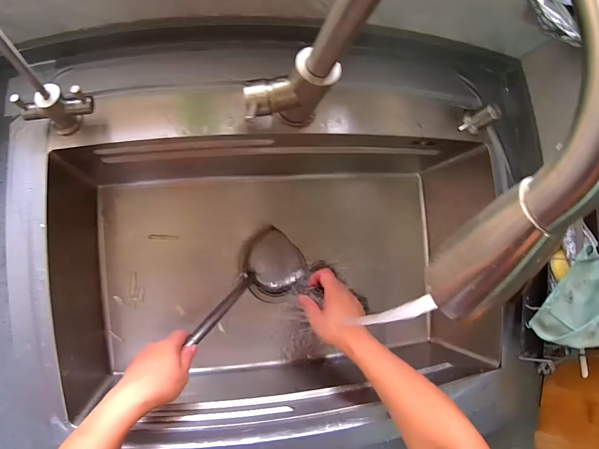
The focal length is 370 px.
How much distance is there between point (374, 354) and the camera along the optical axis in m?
0.451

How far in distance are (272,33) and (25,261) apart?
1.382ft

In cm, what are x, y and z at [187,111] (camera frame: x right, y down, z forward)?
(-14.2, -14.7, 44.8)

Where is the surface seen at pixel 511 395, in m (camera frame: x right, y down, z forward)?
(0.370, 0.281, 0.503)

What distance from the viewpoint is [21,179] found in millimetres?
355

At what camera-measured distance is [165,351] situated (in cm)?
39.0

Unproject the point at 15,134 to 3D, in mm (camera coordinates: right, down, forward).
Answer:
(-355, -120, 357)

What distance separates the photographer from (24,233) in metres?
0.351

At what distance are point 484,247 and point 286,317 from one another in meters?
0.506

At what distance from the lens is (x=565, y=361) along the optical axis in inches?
18.37

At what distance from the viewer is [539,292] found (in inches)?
17.68

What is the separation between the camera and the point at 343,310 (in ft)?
1.694

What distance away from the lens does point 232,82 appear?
0.443m

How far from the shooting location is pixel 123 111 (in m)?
0.435
